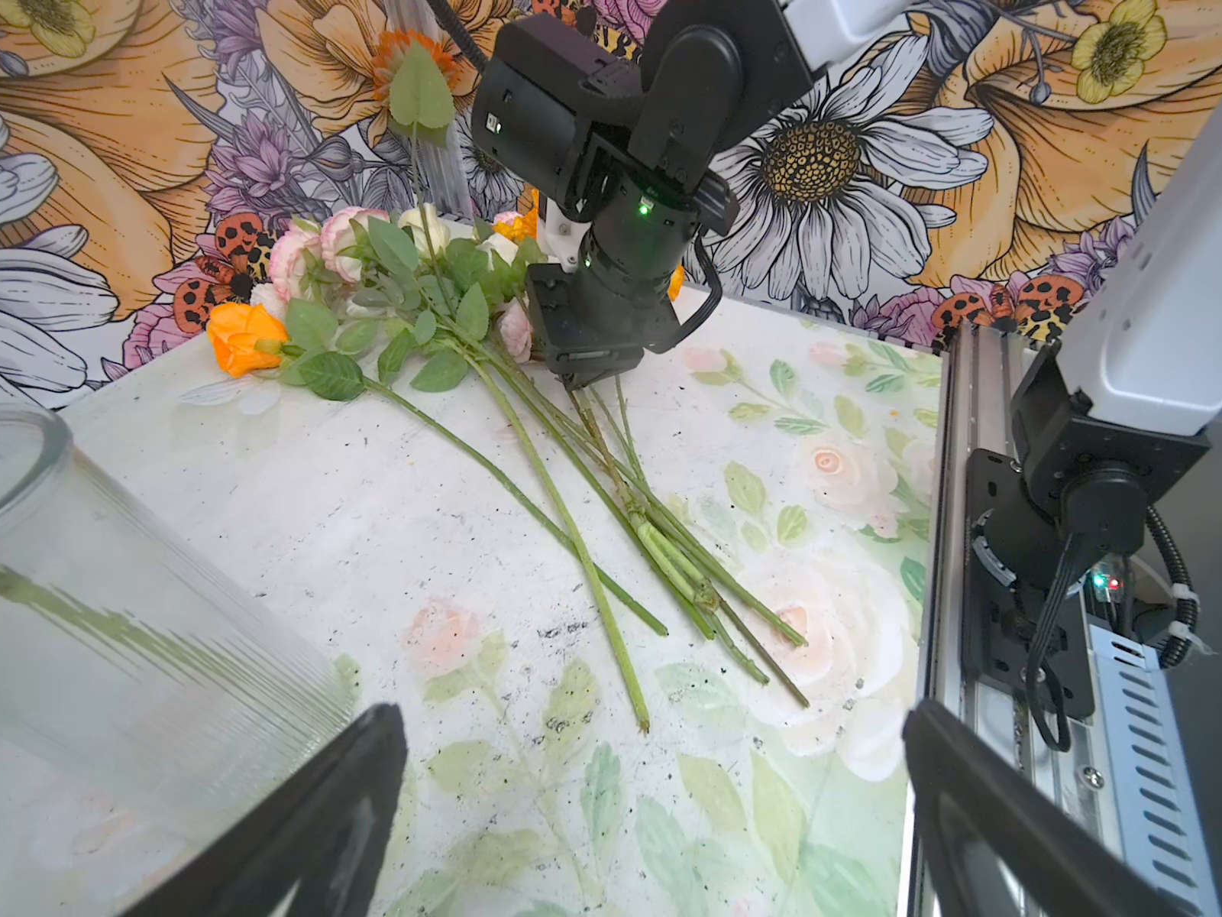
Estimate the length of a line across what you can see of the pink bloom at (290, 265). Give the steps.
Real size ≈ 6.4 cm
Edges: (278, 294), (305, 231)
Apparent size = √((305 - 278)² + (294 - 231)²) = 69 px
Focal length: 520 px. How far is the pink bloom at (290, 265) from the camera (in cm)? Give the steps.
Distance from the camera = focal length · real size / apparent size = 520 · 6.4 / 69 = 48.2 cm
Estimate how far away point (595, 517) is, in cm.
38.9
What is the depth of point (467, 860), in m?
0.250
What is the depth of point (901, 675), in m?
0.317
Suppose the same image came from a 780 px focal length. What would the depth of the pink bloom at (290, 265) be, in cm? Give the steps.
Distance from the camera = focal length · real size / apparent size = 780 · 6.4 / 69 = 72.3 cm
